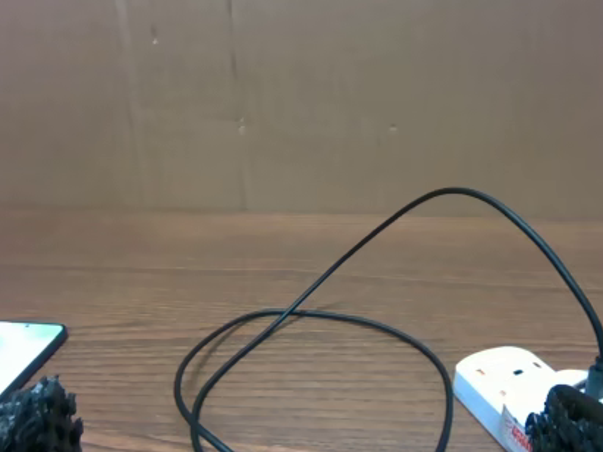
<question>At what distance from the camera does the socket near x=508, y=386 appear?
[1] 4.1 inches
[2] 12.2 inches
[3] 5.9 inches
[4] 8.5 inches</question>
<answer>2</answer>
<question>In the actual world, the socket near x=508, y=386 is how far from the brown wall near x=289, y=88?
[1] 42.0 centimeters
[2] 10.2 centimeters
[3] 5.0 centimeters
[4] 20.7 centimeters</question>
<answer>1</answer>
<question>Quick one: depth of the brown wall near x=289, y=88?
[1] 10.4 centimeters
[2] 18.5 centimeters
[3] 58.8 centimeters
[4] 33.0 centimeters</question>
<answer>3</answer>
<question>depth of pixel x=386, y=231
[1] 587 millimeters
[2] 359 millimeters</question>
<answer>1</answer>
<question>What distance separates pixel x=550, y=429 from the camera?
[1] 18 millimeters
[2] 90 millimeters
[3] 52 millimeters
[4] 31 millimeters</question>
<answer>2</answer>
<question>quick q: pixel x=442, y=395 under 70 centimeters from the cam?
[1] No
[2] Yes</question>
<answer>2</answer>
